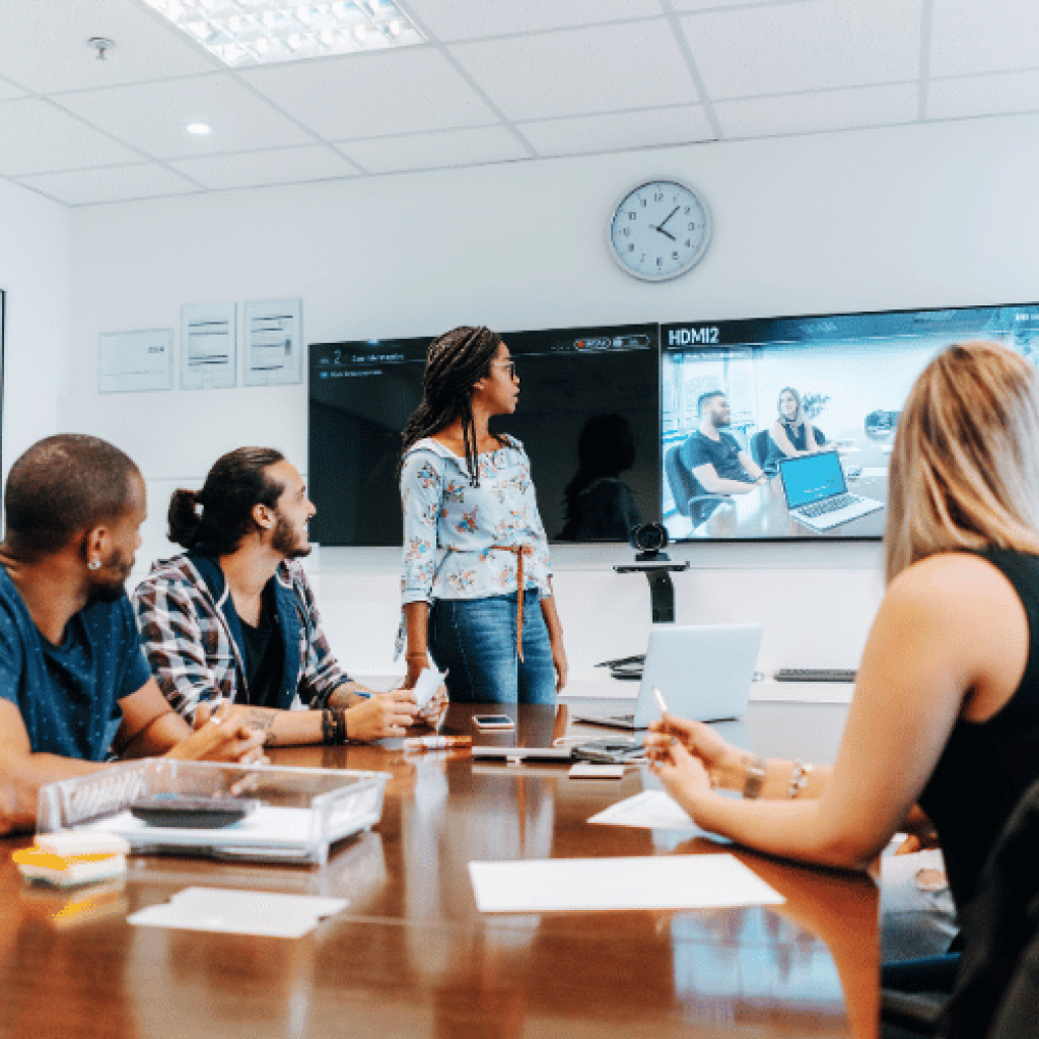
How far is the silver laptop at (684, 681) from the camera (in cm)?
199.1
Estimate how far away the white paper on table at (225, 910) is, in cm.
91.6
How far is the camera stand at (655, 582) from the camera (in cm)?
375.0
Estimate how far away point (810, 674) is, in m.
3.54
